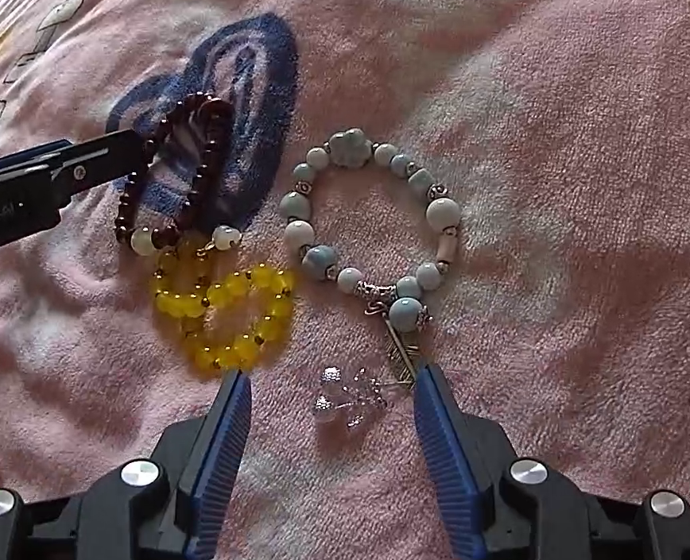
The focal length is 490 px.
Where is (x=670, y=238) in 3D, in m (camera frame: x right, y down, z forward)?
(0.081, -0.009, 0.102)

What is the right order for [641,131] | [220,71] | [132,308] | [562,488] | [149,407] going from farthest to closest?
[220,71]
[132,308]
[149,407]
[641,131]
[562,488]

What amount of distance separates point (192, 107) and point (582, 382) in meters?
0.185

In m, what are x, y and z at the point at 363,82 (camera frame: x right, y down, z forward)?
(0.007, -0.072, 0.169)

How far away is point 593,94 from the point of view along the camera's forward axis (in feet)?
0.402

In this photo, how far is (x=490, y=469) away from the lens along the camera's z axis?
81 millimetres

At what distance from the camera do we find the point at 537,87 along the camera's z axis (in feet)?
0.437

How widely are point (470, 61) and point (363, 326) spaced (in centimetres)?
9.6

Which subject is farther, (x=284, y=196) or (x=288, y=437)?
(x=284, y=196)

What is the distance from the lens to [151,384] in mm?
159

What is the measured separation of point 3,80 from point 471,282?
1.581 feet

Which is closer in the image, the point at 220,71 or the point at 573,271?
the point at 573,271

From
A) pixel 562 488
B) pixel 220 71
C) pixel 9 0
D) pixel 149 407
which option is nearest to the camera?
pixel 562 488

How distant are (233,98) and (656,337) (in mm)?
178

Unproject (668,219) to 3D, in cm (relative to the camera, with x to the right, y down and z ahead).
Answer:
(8.2, -1.4, 10.3)

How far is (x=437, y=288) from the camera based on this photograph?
136mm

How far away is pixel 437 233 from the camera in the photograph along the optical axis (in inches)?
5.59

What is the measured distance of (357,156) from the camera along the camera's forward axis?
0.530ft

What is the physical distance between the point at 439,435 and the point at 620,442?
0.149ft

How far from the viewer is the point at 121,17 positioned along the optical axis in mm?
276

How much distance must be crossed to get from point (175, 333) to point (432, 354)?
9.1 centimetres

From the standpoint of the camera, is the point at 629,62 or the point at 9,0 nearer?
the point at 629,62

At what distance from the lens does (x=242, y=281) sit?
16.0cm
